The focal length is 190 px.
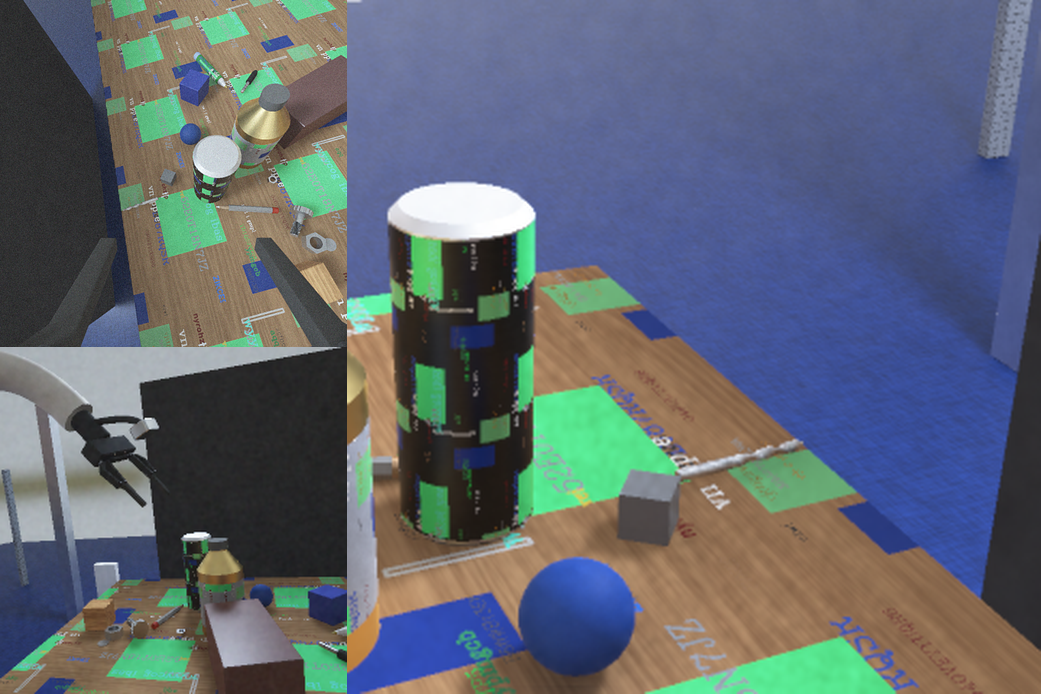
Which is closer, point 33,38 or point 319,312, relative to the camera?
point 319,312

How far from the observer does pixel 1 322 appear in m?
0.41

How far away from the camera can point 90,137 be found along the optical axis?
1.19 meters

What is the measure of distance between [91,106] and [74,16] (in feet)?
4.10

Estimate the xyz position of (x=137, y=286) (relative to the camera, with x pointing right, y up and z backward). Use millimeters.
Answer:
(-54, -173, -286)

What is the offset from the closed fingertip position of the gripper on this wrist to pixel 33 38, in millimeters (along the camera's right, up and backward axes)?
(-651, 664, -748)

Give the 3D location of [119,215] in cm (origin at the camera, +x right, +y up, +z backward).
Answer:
(-31.3, -24.2, -108.1)

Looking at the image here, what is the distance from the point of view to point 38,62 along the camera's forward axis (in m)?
0.85

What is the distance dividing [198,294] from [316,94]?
35.2 centimetres

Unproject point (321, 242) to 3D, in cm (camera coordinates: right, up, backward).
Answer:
(21.3, -10.0, -27.0)

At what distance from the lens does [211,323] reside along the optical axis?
25.9 centimetres

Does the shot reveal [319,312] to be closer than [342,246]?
Yes

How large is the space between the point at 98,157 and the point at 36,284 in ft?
2.69

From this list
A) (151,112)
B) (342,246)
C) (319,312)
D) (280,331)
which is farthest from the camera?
(151,112)

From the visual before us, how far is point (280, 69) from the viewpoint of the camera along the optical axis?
40.7cm

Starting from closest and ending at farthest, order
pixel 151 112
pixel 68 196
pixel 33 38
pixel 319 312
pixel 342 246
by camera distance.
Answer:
pixel 319 312
pixel 342 246
pixel 151 112
pixel 68 196
pixel 33 38

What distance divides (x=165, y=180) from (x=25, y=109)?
0.68 m

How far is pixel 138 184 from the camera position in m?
0.35

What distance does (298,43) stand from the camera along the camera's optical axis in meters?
0.43

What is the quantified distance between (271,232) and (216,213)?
0.09 meters

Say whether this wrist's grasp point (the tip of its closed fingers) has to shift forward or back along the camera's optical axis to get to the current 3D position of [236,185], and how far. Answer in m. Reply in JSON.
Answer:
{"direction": "forward", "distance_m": 0.212}

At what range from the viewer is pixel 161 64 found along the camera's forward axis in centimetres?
45.4

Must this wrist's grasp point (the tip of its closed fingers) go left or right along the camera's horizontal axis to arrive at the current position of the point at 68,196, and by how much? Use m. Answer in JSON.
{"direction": "left", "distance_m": 0.450}

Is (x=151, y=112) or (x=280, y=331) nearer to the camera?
(x=280, y=331)

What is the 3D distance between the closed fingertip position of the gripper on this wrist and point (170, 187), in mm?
225

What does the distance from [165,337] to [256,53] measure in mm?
571

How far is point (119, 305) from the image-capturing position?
36.10 inches
